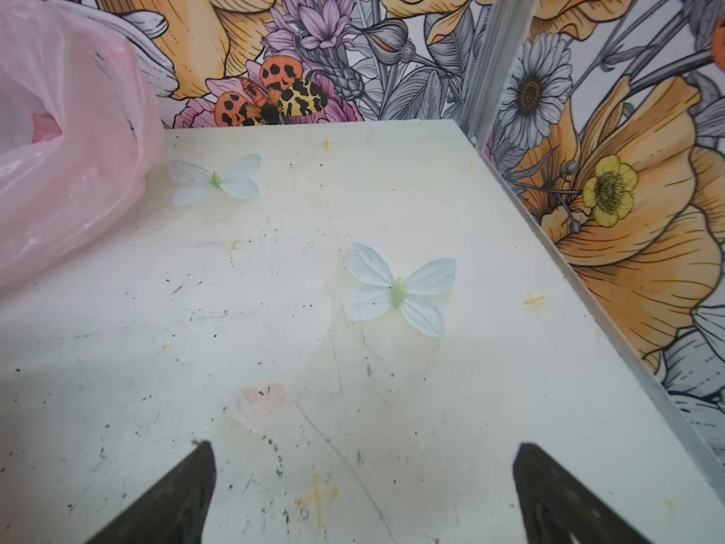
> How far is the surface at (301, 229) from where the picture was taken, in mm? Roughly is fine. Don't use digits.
Three hundred twelve millimetres.
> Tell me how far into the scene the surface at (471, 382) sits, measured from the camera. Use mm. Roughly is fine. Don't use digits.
Two hundred twenty-three millimetres.
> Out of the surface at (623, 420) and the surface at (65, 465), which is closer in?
The surface at (65, 465).
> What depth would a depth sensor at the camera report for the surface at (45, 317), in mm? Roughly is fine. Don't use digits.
Two hundred thirty-seven millimetres.
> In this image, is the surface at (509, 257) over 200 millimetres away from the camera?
Yes.
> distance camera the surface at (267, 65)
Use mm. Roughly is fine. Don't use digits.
Three hundred ninety-nine millimetres.
